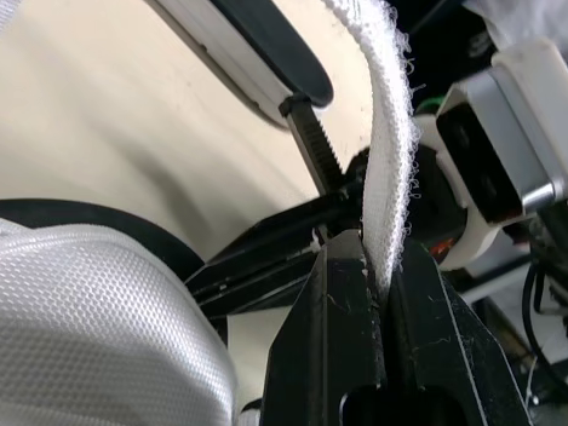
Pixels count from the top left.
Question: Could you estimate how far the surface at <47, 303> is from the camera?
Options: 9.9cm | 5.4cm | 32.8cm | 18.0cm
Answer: 9.9cm

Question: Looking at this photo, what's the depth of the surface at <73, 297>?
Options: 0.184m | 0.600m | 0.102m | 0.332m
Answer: 0.102m

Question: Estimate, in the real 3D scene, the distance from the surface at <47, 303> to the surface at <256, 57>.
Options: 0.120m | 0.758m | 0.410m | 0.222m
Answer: 0.222m

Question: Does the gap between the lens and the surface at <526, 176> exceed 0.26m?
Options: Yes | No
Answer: No

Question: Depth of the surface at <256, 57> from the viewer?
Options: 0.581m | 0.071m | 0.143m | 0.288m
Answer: 0.288m

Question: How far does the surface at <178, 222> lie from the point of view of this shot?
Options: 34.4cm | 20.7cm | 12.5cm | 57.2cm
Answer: 20.7cm

